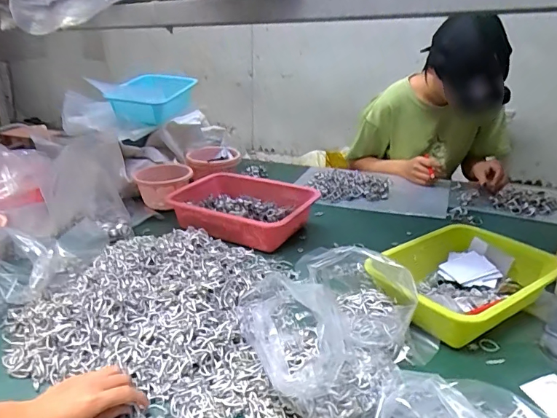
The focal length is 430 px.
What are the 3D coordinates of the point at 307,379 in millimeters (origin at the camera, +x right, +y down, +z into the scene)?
(31, 188, 476)

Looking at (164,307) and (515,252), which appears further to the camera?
(515,252)

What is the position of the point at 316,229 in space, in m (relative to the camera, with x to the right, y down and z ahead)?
(0.083, 0.046, 0.968)

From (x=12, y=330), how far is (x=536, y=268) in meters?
0.83

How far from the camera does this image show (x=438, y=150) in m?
1.26

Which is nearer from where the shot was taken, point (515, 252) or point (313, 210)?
point (515, 252)

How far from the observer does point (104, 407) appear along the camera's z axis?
1.426 ft

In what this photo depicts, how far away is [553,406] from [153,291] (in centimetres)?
53.2

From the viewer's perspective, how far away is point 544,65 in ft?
5.17

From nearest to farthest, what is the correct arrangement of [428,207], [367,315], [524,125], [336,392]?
[336,392], [367,315], [428,207], [524,125]

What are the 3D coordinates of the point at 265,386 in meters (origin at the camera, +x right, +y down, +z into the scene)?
(-0.017, 0.217, 0.522)

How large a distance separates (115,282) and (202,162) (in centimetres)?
53.1

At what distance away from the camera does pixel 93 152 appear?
40.13 inches

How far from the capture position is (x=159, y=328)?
587mm

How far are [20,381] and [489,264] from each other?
2.419 ft

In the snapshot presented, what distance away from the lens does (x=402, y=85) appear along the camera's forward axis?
1158 mm

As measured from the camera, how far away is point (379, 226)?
102.5 cm

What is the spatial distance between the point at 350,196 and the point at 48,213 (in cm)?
72.8

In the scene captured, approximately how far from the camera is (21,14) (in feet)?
1.99

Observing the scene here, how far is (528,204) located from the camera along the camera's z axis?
1.03m

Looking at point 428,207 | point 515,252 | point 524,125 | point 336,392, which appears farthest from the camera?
point 524,125

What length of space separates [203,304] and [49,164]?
0.62m

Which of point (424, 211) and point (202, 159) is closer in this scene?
point (424, 211)
